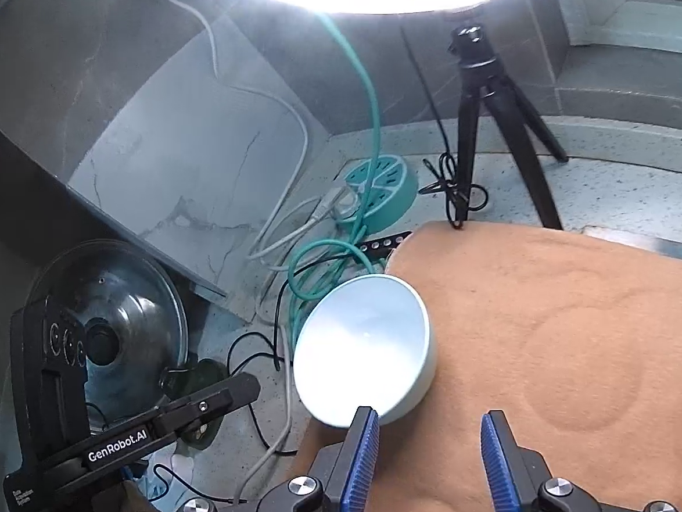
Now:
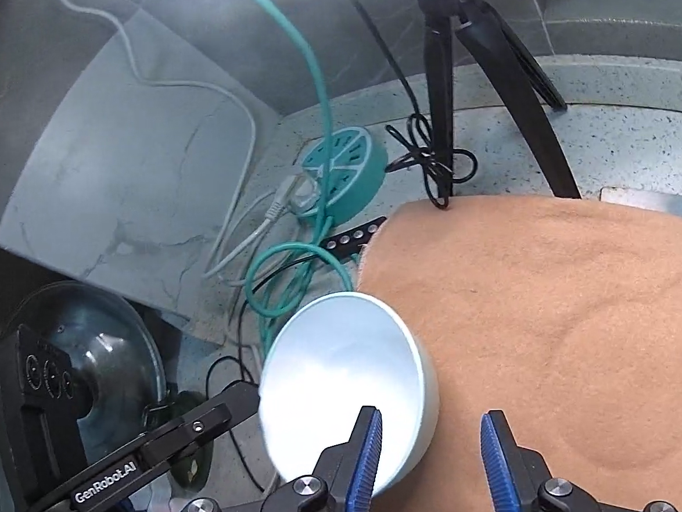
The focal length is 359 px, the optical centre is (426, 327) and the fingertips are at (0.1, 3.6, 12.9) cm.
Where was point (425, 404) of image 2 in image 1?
[425, 363]
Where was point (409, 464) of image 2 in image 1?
[404, 407]
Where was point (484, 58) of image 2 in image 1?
[499, 120]
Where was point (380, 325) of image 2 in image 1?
[404, 301]
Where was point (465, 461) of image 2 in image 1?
[451, 416]
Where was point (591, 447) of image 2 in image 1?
[549, 411]
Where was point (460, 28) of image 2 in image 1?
[487, 95]
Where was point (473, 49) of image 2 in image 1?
[492, 110]
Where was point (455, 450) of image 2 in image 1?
[444, 407]
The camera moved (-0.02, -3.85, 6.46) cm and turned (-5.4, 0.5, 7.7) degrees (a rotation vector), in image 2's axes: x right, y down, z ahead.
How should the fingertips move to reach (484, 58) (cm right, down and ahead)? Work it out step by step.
Same point in image 1: (499, 120)
Lens distortion: too large to triangulate
Depth by eye ≈ 14.1 cm
Right of the camera ≈ 2.9 cm
Down from the camera ≈ -13.4 cm
From the fingertips = (right, down, depth) - fingertips = (2.9, -13.4, 14.1) - (0.1, 3.6, 12.9) = (2.8, -17.0, 1.2) cm
Would closing now pinch that exact spot? no
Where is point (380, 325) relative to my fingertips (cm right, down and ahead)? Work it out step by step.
Same point in image 1: (404, 301)
Lens distortion: small
With the camera's turn undone = (404, 301) rotated by (5.4, -0.5, -7.7) degrees = (395, 270)
Parallax in y = 270 - 325 = -55 px
Pixels from centre = 270 - 327 = -57 px
Depth = (focal length · move down - pixels from centre · move ahead) / parallax = (359 · (-3.85) - (-57) · 6.46) / (-55) = (-1382.15 - (-368.22)) / (-55) = -1013.93 / (-55) = 18.4 cm
Right of the camera = (x - centre x) · depth / focal length = (380 - 426) · 18.4 / 359 = -2.4 cm
Down from the camera = (y - centre y) · depth / focal length = (325 - 327) · 18.4 / 359 = -0.1 cm
From the fingertips = (right, down, depth) - fingertips = (-2.4, -0.1, 18.4) - (0.1, 3.6, 12.9) = (-2.5, -3.7, 5.5) cm
Would closing now pinch that exact spot? no
